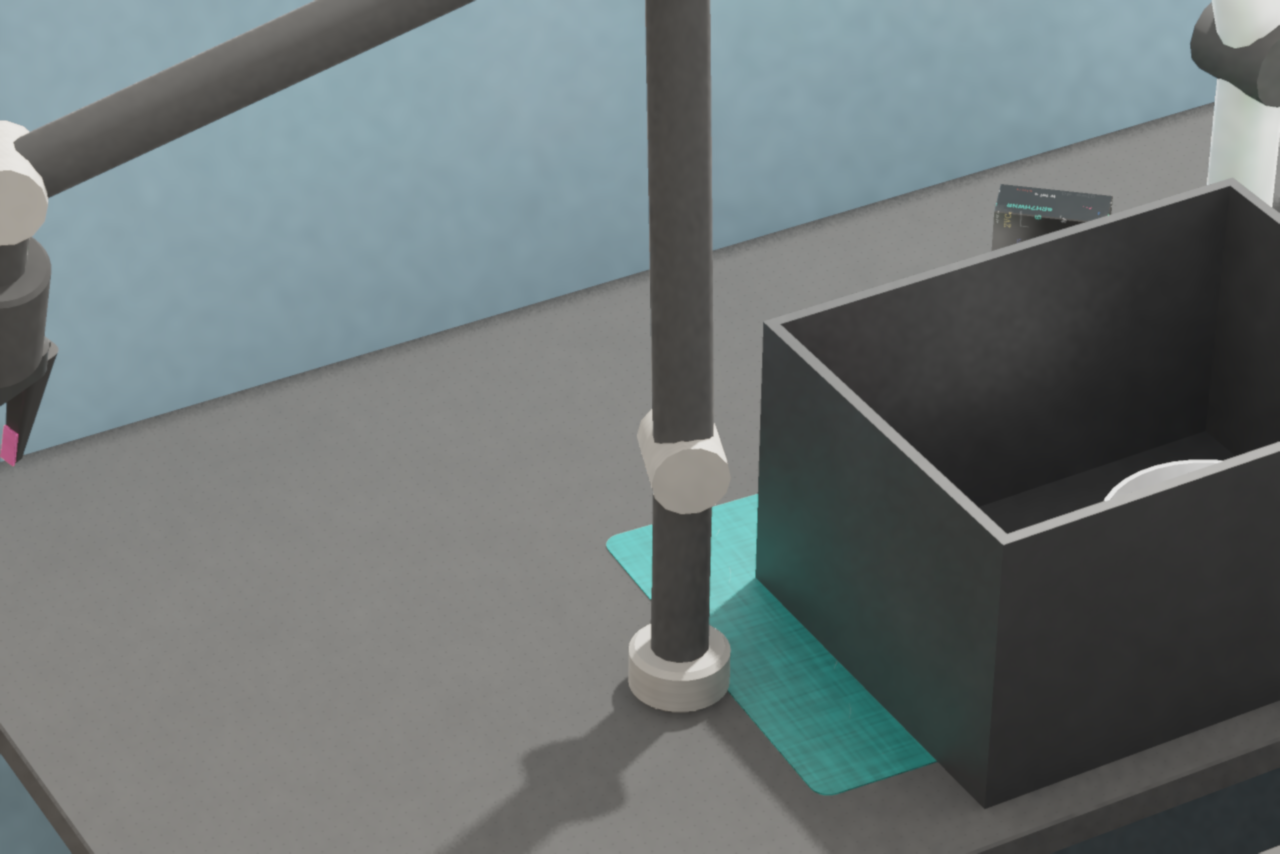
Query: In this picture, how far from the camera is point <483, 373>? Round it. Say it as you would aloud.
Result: Three hundred forty-two centimetres.
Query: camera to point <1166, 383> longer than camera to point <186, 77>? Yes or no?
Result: Yes.
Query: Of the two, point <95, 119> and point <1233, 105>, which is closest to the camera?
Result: Point <95, 119>.
